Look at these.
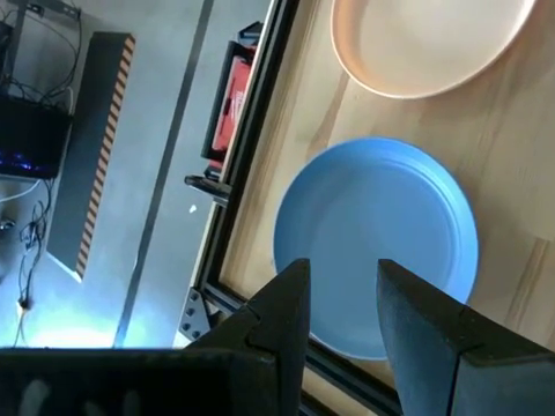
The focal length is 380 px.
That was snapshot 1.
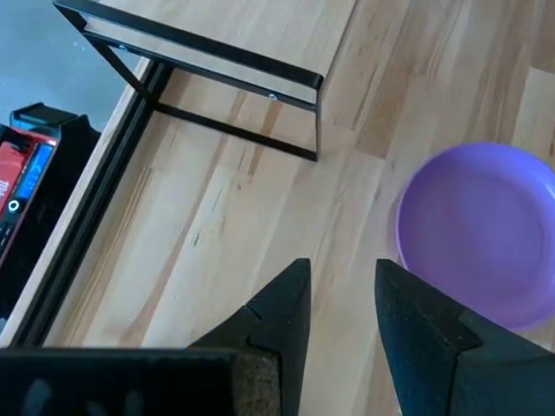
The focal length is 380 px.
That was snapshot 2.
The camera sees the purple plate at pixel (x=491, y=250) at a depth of 382 millimeters.
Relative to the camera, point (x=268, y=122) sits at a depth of 442 millimeters.
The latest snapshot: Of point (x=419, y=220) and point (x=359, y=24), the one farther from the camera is point (x=359, y=24).
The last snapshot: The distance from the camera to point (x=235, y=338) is 63 millimeters.
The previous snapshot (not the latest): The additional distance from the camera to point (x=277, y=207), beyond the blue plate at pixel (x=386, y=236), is 86 millimeters.
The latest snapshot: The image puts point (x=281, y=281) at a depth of 88 millimeters.
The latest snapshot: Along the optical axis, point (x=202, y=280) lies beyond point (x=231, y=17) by 100 millimeters.
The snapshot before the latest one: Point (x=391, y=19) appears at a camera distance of 360 millimeters.
